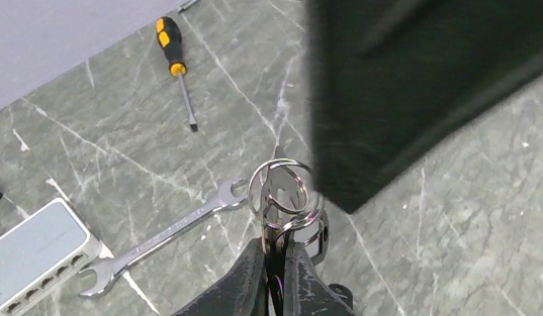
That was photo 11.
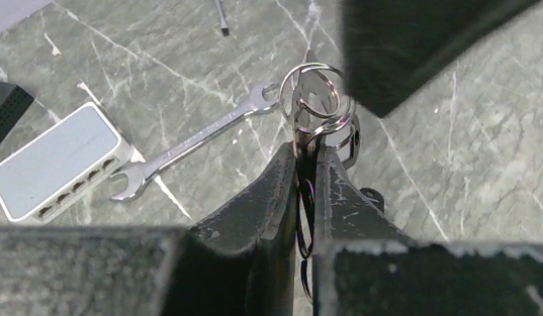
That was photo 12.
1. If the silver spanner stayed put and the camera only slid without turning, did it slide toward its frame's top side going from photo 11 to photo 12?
no
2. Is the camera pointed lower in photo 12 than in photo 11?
yes
